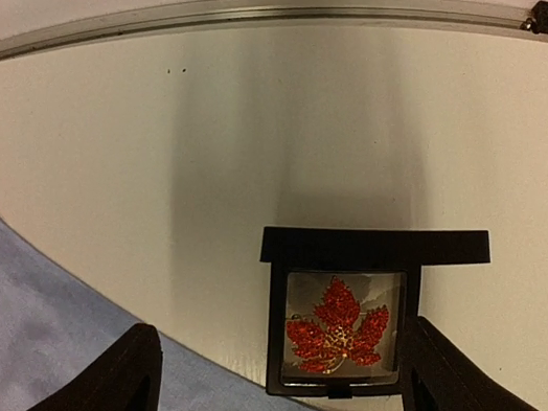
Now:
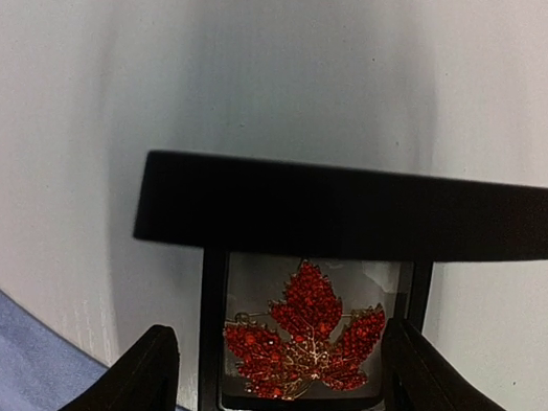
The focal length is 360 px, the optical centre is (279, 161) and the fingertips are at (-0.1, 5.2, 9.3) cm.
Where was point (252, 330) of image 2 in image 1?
[303, 324]
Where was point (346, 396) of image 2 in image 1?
[369, 375]
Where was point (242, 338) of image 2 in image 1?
[296, 329]
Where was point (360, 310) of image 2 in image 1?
[371, 309]
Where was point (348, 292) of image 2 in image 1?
[363, 296]
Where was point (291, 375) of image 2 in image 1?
[329, 355]
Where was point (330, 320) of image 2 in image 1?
[353, 315]
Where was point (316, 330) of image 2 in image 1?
[344, 322]
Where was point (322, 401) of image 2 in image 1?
[350, 375]
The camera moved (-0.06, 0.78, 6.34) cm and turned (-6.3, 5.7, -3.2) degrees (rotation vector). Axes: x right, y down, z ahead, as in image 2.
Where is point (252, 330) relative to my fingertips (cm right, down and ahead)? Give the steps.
Match in image 1: (303, 324)
Lens distortion: too large to triangulate
Depth by eye ≈ 9.5 cm
Right of the camera ≈ -0.8 cm
Down from the camera ≈ 4.8 cm
Offset = (right, down, depth) − fingertips = (-0.8, 4.8, 9.5) − (-0.1, 5.2, 9.3) = (-0.7, -0.4, 0.2) cm
If I closed now, would that point be between the fingertips? yes
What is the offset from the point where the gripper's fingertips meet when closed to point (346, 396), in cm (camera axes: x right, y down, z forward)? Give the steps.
Match in image 1: (369, 375)
Lens distortion: noticeable, but triangulation still works here
Without the rotation = (369, 375) rotated by (6.3, -5.7, 3.2) degrees = (318, 325)
Parallax in y = 325 − 396 = -71 px
Pixels from centre = 325 − 161 = 164 px
Depth = (focal length × move down − pixels from centre × move ahead) / parallax = (360 × 0.78 − 164 × 6.34) / (-71) = (280.8 − 1039.76) / (-71) = -758.96 / (-71) = 10.7 cm
Right of the camera ≈ 2.4 cm
Down from the camera ≈ 8.3 cm
Offset = (right, down, depth) − fingertips = (2.4, 8.3, 10.7) − (-0.1, 5.2, 9.3) = (2.5, 3.1, 1.4) cm
If I closed now, would that point be between the fingertips? no
